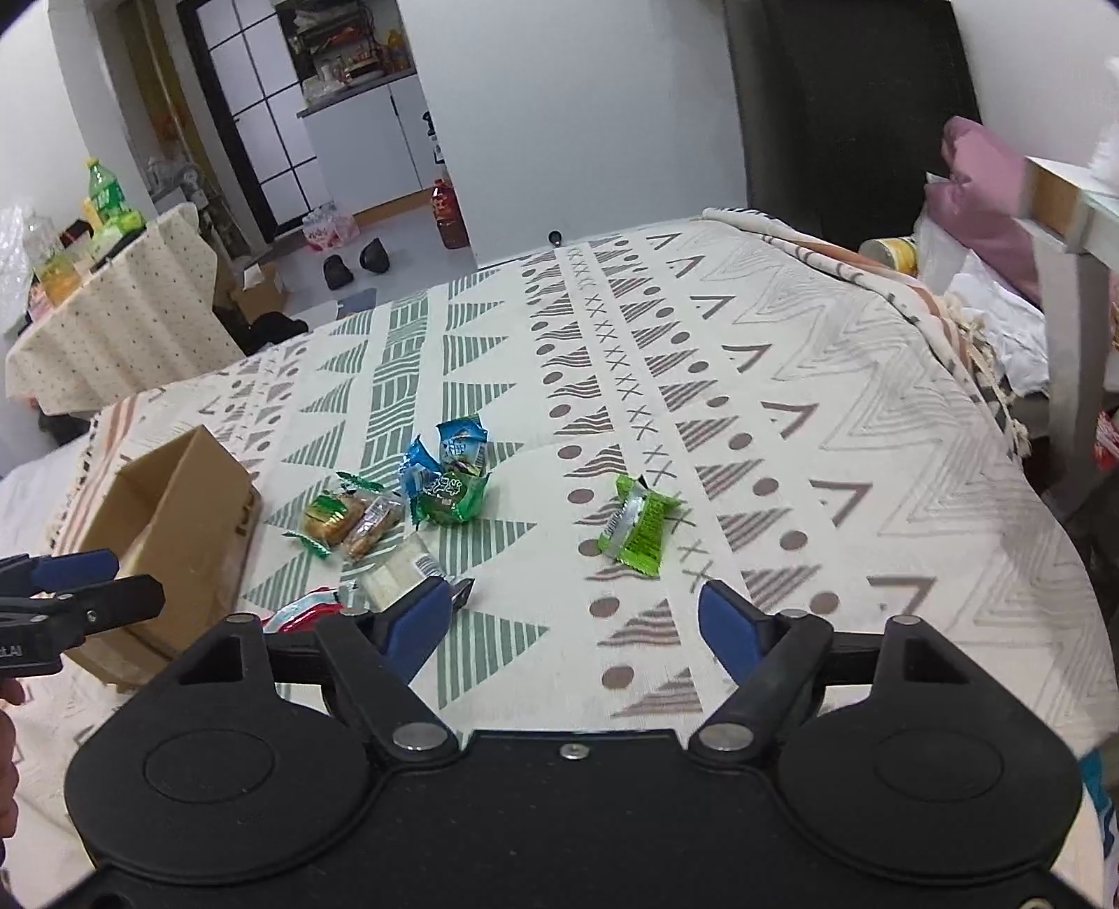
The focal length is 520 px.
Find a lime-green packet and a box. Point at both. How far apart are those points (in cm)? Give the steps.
Lime-green packet: pixel (636, 527), depth ≈ 31.4 cm
Box: pixel (189, 517), depth ≈ 32.6 cm
Difference in the image plane ≈ 33.8 cm
Depth difference = 32.6 − 31.4 = 1.2 cm
Total distance = √(difference in the image plane² + depth difference²) = √(33.8² + 1.2²) = 33.8 cm
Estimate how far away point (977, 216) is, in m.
0.37
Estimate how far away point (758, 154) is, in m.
0.59
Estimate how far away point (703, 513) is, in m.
0.34
